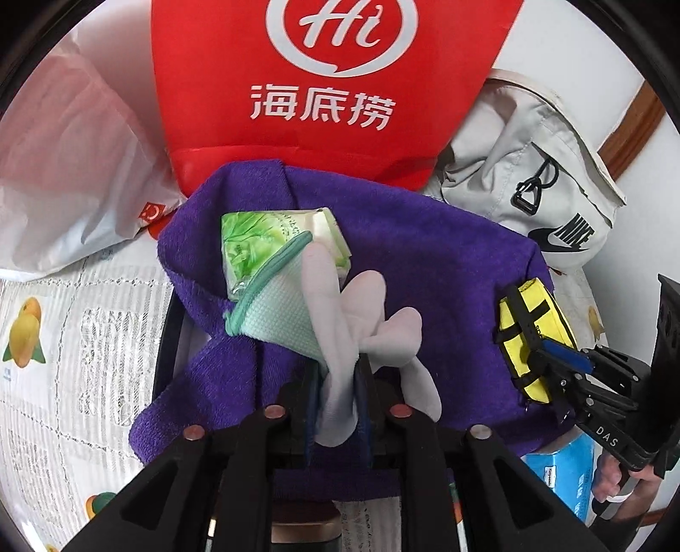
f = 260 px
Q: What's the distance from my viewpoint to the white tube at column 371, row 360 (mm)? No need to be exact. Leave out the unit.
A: Not in the image.
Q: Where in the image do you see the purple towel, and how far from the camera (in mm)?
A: column 446, row 263, 217mm
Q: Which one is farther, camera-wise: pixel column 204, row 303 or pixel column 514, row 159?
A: pixel column 514, row 159
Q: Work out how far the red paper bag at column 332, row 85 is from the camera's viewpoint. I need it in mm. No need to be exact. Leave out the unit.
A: 126
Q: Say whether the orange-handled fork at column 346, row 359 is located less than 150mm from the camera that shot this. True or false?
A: No orange-handled fork visible.
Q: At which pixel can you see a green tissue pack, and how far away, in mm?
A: column 264, row 242, 145mm
